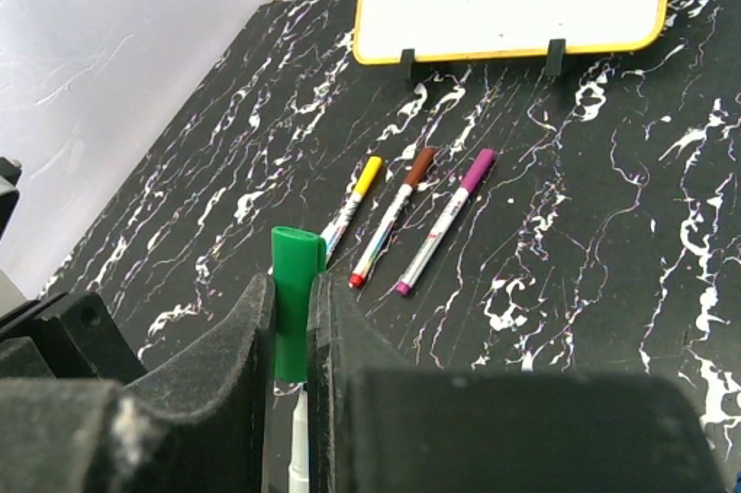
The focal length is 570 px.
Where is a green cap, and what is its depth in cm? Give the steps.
Location: (297, 251)
Endpoints: (299, 229), (299, 382)
Size in pixels = 382 - 229 = 153 px
Actual size: about 4.1 cm
Distance from the camera = focal length * actual size / size in pixels = 570 * 4.1 / 153 = 15.3 cm
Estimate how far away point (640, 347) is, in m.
0.337
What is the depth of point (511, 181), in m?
0.456
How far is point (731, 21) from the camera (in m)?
0.440
